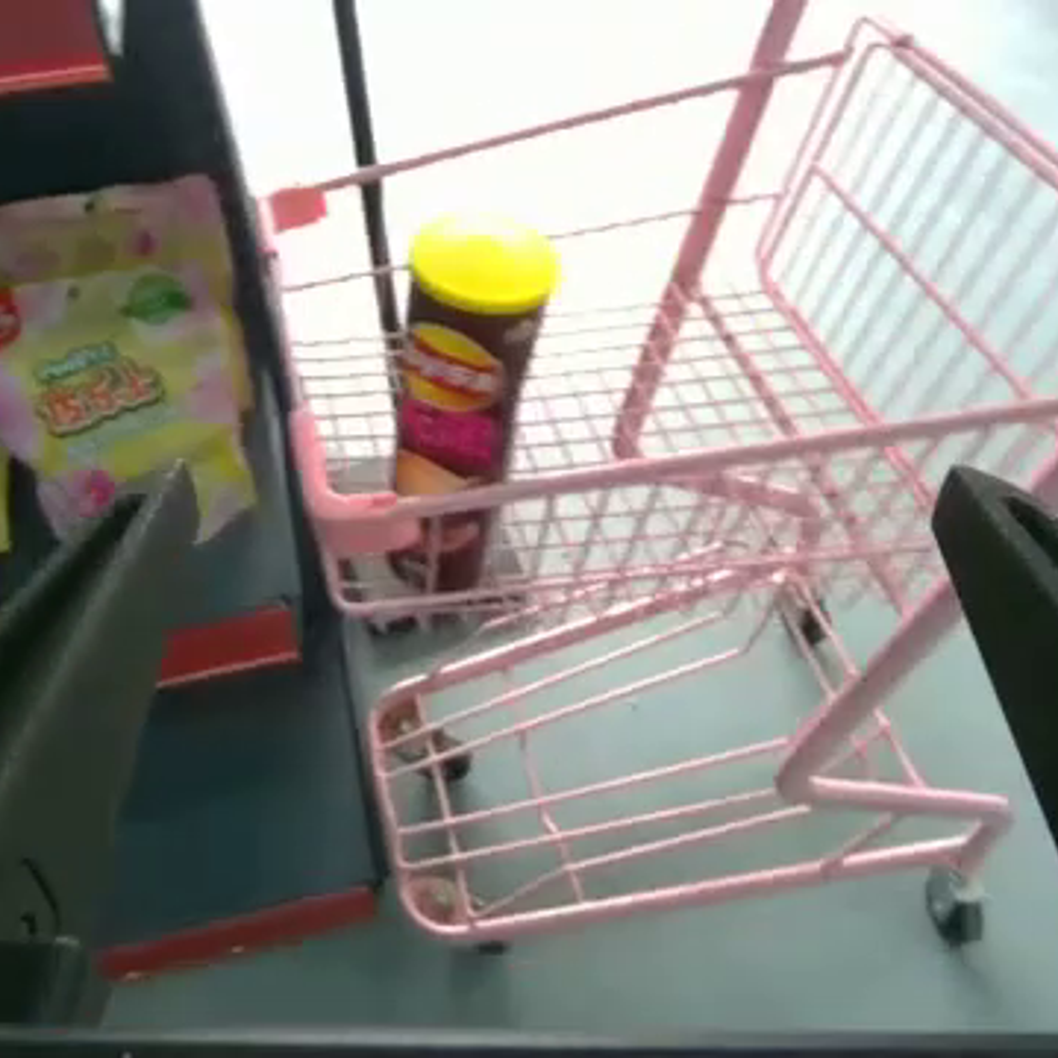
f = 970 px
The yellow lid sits 0.42 metres from the camera.
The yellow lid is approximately 0.06 metres in width.
